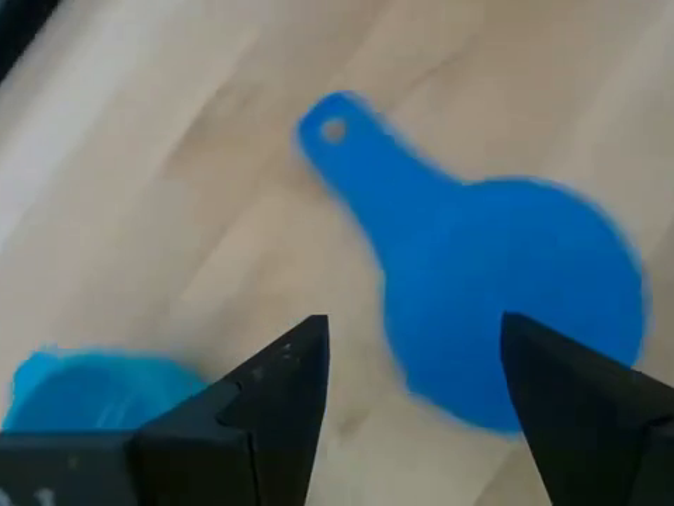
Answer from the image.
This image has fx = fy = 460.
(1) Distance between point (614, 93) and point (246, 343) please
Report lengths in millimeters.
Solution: It comes to 170 millimeters.
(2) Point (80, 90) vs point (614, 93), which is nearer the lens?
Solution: Point (614, 93), by the look of it.
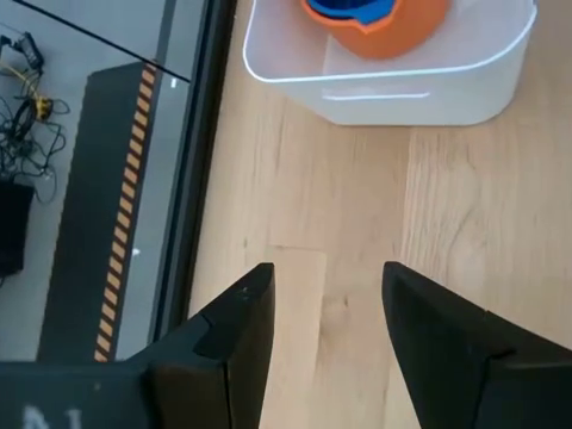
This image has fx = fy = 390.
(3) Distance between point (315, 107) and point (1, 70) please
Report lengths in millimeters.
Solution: It comes to 2733 millimeters.
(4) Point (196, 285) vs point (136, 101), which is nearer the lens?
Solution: Point (196, 285), by the look of it.
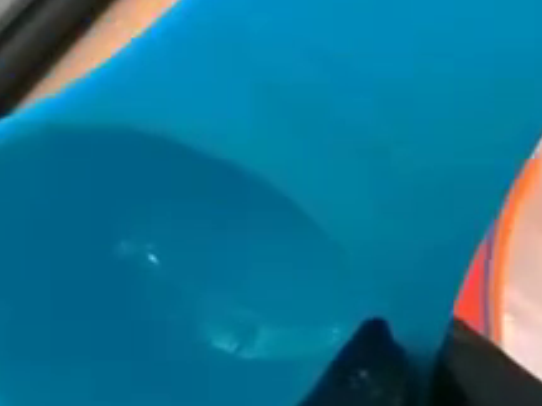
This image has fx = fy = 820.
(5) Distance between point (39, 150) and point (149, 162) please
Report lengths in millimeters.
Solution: It comes to 15 millimeters.
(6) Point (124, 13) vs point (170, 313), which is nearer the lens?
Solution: Point (170, 313), by the look of it.
